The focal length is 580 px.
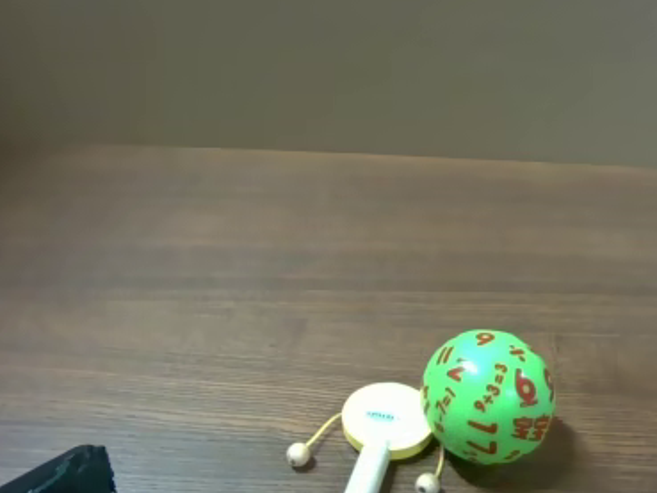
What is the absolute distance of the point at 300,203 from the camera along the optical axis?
54.3 cm

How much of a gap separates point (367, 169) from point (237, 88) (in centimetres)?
16.1

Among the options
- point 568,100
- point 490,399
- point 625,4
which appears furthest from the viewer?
point 568,100

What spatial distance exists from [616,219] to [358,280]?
0.803 ft

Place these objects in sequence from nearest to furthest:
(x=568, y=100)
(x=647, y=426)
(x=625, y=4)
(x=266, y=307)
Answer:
(x=647, y=426) → (x=266, y=307) → (x=625, y=4) → (x=568, y=100)

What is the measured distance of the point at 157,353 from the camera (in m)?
0.377

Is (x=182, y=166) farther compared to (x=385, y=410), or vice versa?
(x=182, y=166)

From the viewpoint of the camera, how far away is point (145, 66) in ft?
2.059

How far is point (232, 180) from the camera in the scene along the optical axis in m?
0.589

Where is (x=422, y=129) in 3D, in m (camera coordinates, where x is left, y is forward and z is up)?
(-0.101, 0.607, 0.123)

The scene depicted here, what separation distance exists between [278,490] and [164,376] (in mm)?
113

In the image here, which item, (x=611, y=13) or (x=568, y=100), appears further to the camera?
(x=568, y=100)

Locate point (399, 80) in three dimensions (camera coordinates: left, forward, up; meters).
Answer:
(-0.073, 0.585, 0.167)

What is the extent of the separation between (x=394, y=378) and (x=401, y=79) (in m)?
0.347

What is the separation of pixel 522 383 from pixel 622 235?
0.278 metres

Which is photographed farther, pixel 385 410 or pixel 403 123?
pixel 403 123

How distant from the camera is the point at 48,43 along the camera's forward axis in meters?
0.633

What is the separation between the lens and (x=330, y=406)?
32.8 cm

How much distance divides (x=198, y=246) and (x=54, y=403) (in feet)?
0.573

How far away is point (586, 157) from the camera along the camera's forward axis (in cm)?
58.9

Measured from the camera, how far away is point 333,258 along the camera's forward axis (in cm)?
46.0

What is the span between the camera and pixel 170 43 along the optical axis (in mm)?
610

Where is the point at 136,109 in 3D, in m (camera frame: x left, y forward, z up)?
(0.205, 0.656, 0.147)
